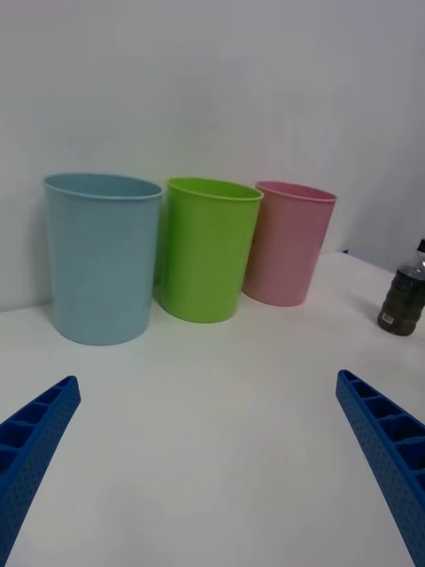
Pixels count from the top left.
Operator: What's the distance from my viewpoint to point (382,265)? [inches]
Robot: 47.7 in.
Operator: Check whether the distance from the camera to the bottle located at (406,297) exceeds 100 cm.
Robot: no
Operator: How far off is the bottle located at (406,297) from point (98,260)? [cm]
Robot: ~51.8 cm
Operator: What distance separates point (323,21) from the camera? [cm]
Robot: Around 65.9 cm.
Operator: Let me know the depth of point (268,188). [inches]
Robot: 27.4 in.
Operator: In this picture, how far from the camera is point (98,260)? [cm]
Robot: 44.1 cm or so.
